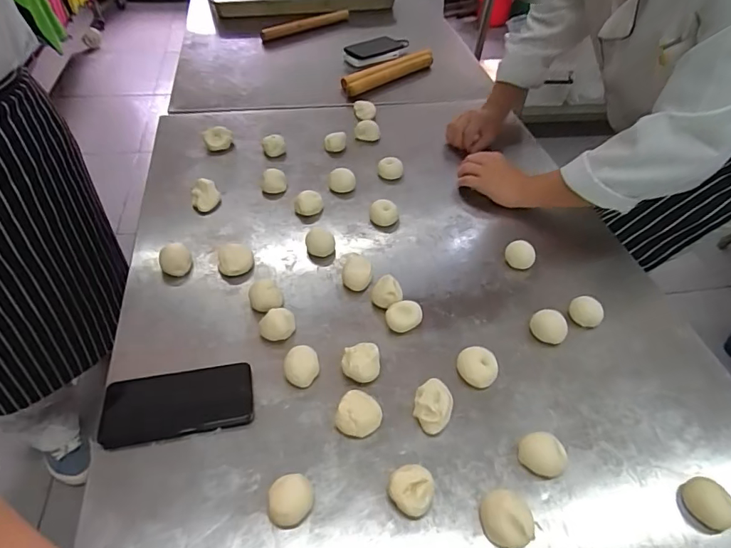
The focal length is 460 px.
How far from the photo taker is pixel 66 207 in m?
0.925

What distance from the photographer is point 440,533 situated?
46.9 centimetres

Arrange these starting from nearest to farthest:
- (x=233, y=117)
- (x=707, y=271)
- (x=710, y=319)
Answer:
(x=233, y=117), (x=710, y=319), (x=707, y=271)

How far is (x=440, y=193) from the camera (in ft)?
2.795

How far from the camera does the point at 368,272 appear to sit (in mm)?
675

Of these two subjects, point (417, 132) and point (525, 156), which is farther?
point (417, 132)

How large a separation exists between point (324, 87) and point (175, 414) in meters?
0.833

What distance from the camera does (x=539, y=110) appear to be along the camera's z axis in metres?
2.200

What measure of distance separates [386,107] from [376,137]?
0.640 ft

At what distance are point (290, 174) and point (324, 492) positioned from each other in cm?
59.0

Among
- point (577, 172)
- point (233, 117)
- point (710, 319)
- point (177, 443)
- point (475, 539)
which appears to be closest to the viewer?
point (475, 539)

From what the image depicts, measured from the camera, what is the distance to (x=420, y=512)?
46.8 cm

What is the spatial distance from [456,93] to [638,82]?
1.720ft

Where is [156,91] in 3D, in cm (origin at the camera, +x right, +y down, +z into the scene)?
(-110.8, -96.6, 244.6)

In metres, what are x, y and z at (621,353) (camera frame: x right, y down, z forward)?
(0.346, 0.107, 0.626)

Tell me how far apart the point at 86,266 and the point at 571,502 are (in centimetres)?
99.4

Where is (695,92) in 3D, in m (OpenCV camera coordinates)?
(0.432, -0.237, 0.604)

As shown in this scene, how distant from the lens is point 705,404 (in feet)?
1.912

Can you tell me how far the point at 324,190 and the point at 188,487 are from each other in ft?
1.739

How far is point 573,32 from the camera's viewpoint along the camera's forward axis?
904 millimetres

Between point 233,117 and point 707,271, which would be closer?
point 233,117

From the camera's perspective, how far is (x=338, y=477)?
1.641 ft

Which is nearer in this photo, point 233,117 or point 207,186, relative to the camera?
point 207,186
